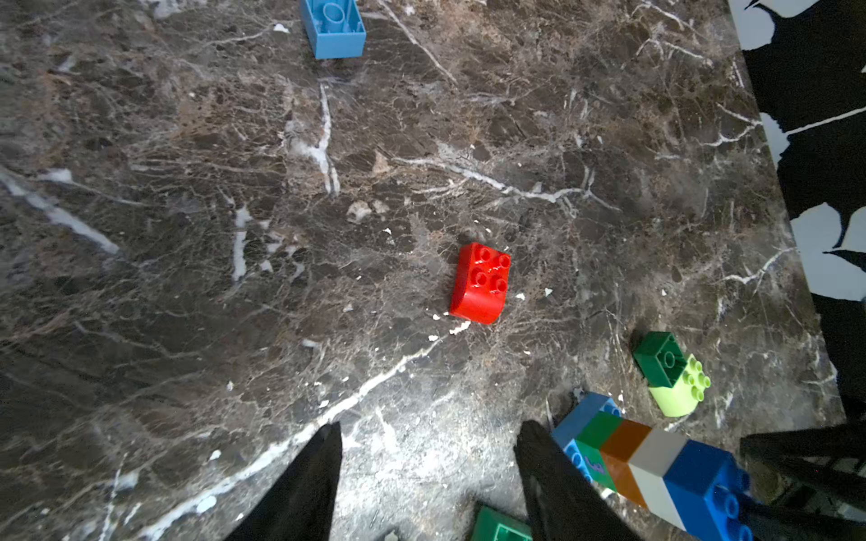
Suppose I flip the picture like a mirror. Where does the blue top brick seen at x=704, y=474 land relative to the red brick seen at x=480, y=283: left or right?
Left.
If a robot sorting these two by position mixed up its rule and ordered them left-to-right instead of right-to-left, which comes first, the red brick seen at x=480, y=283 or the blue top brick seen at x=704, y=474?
The red brick.
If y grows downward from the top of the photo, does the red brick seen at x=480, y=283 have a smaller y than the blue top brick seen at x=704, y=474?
Yes.
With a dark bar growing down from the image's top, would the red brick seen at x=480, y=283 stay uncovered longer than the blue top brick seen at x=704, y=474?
No.
